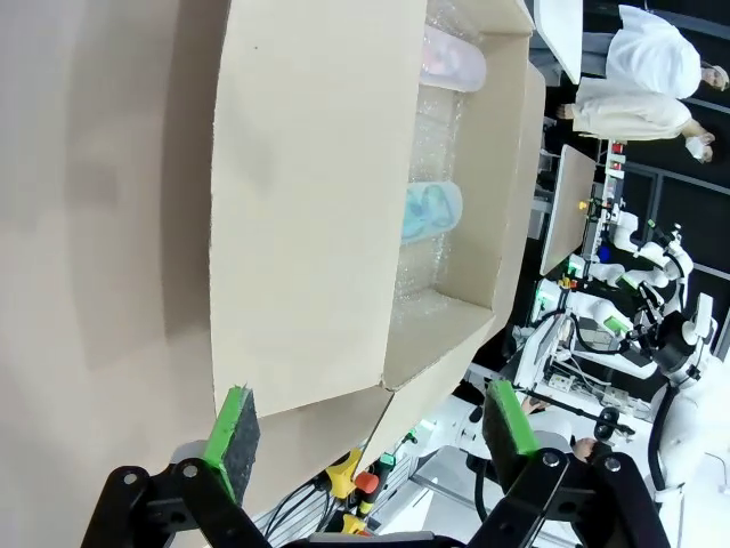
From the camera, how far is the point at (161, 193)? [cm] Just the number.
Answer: 24
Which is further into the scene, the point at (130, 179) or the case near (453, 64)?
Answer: case near (453, 64)
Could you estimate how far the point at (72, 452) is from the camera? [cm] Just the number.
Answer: 22
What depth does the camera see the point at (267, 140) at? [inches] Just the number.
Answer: 8
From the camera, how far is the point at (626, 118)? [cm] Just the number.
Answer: 159
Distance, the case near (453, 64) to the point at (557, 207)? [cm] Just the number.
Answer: 153
